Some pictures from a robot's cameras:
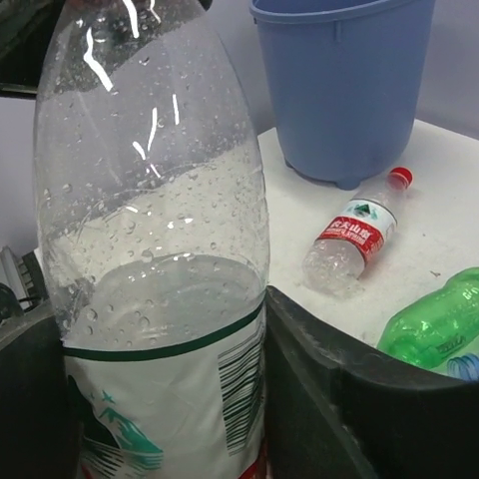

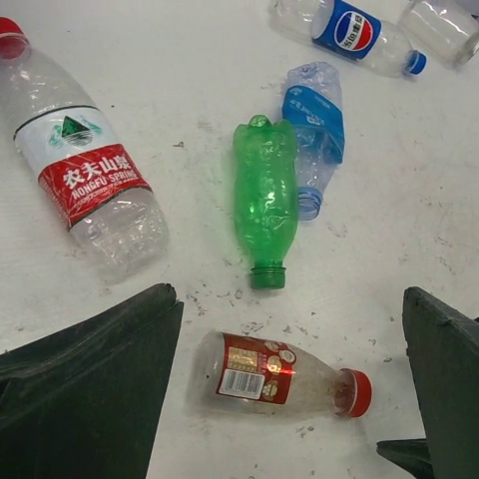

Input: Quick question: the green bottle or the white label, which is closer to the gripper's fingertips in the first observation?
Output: the white label
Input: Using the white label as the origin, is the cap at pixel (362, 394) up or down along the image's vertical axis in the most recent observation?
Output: down
